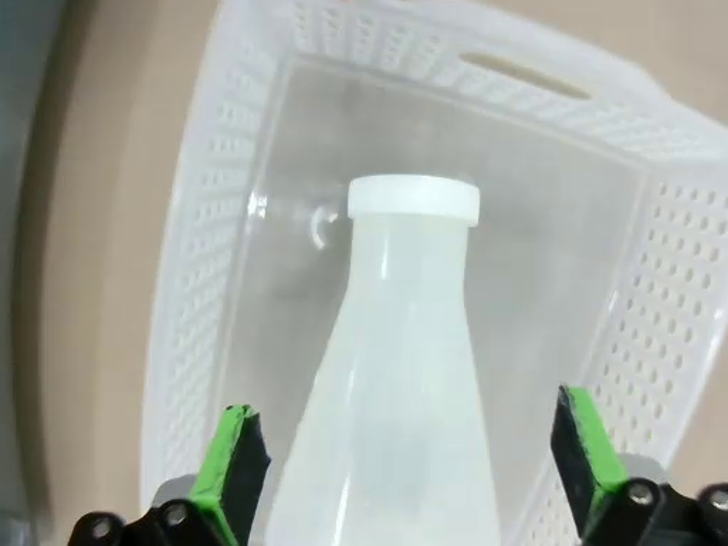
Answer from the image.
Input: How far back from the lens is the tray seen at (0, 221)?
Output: 22.3 centimeters.
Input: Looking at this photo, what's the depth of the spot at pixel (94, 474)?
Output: 25.9 centimeters.
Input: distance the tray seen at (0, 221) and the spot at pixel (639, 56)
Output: 34.1 centimeters.
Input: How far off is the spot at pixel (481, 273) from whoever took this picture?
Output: 24.1 centimeters.
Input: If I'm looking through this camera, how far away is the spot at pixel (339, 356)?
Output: 18.5 centimeters.
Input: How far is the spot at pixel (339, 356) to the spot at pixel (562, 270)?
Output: 12.5 centimeters.
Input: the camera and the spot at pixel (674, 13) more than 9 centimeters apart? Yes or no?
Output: Yes.
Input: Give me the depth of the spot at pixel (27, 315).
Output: 23.8 centimeters.
